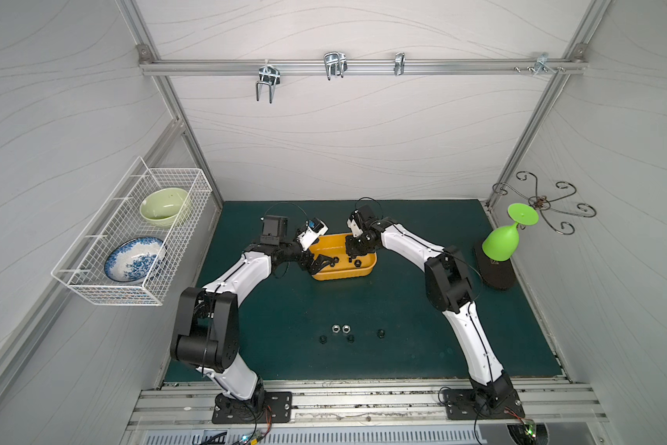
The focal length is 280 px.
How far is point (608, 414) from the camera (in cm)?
74.5
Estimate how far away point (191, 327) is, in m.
0.468
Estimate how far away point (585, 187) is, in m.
0.807
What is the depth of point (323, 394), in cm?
78.0
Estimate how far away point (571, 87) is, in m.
0.851
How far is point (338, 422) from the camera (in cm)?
72.6
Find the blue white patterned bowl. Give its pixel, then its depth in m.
(134, 261), 0.655 m
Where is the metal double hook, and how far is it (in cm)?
(268, 75), 79.7 cm
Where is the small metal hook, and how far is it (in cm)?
(398, 69), 79.1 cm
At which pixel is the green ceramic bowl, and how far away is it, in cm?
(160, 207), 73.2 cm
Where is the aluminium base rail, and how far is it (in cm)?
(317, 403), 76.4 cm
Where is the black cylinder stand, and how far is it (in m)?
(505, 274), 0.998 m
